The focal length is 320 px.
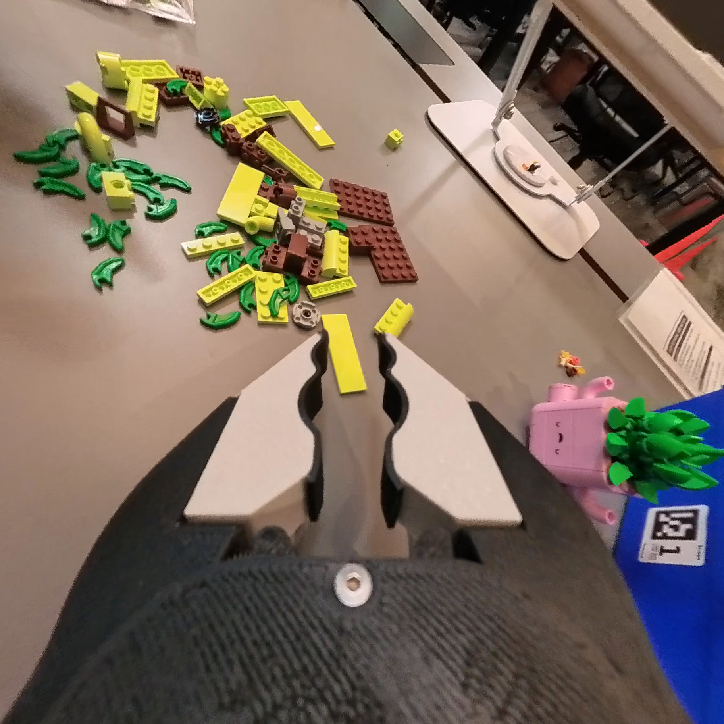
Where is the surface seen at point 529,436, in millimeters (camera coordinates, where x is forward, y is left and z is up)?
(207, -107, -48)

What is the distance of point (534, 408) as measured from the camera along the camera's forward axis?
8.26 inches

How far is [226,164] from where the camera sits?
0.204 m

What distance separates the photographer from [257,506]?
64 millimetres

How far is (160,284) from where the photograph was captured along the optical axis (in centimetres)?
15.5

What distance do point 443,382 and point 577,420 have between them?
125 mm

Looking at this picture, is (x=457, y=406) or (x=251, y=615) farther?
(x=457, y=406)

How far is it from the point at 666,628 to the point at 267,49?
0.469 m

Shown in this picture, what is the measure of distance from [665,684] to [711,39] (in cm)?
35.4

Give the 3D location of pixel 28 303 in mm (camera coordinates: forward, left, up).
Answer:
(129, 138, 24)

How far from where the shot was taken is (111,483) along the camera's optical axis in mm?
117

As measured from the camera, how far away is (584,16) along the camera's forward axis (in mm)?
237

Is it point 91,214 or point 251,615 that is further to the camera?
point 91,214

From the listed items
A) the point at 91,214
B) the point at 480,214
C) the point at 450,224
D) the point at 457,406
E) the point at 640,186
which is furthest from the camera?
the point at 640,186

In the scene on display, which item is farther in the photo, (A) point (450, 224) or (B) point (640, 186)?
(B) point (640, 186)

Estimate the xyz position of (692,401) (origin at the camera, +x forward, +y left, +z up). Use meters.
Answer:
(0.257, -0.259, -0.032)

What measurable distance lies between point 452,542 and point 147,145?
9.76 inches

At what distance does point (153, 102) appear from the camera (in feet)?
0.628

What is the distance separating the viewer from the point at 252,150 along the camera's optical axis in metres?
0.207

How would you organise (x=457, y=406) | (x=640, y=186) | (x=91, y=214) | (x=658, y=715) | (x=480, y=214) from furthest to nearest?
(x=640, y=186) > (x=480, y=214) > (x=91, y=214) > (x=457, y=406) > (x=658, y=715)

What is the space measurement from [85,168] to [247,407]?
0.176m

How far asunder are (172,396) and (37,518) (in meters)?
0.057

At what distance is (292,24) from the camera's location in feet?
1.020
